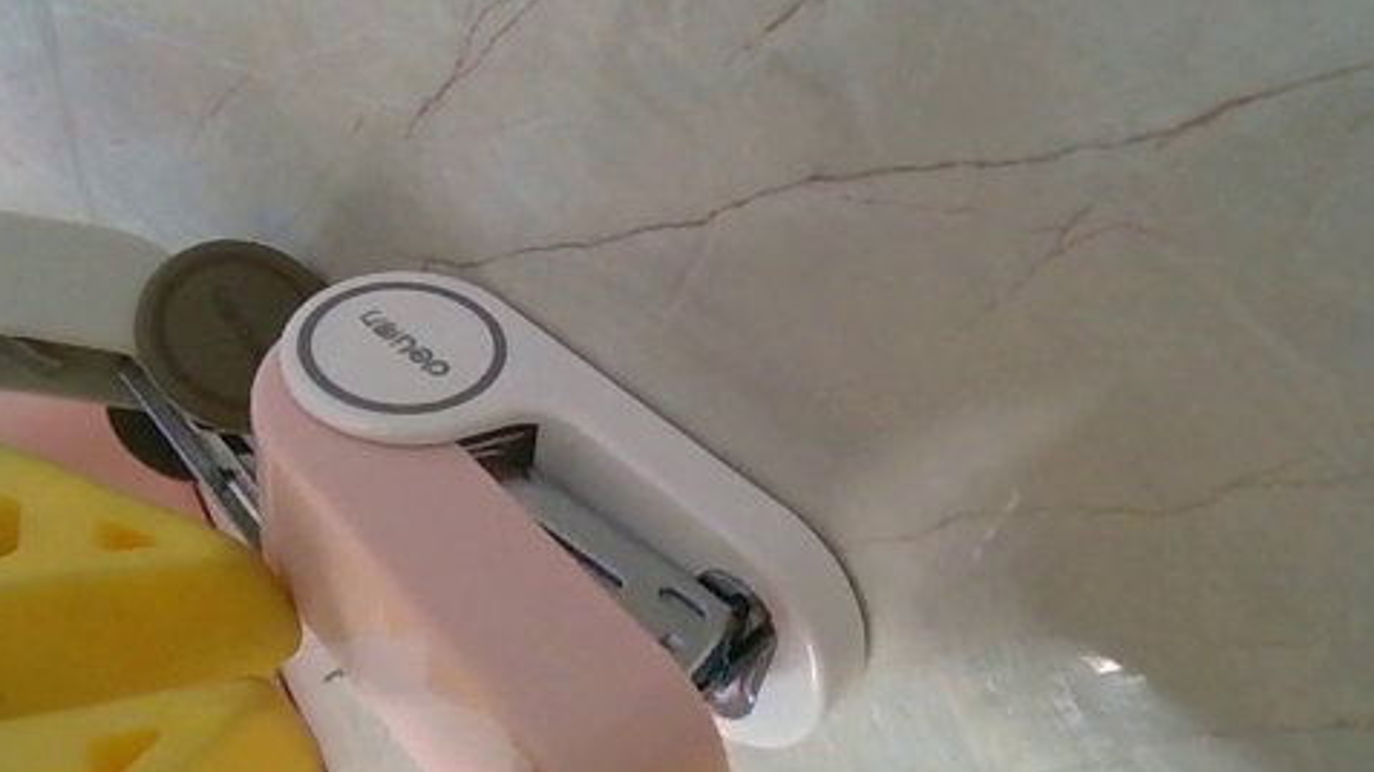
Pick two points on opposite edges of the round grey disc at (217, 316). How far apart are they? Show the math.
Real span ≈ 2.3 cm
Opposite edges: (176, 402), (253, 244)
Span in the image = √((253 − 176)² + (402 − 244)²) = 176 px
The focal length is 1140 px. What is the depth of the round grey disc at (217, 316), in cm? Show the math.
Distance = focal length × real span / span in the image = 1140 × 2.3 / 176 = 14.9 cm
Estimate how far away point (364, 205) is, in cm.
13.7
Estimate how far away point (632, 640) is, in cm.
9.6
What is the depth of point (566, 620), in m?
0.096
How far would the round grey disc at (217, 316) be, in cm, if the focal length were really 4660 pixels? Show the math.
Distance = focal length × real span / span in the image = 4660 × 2.3 / 176 = 60.9 cm
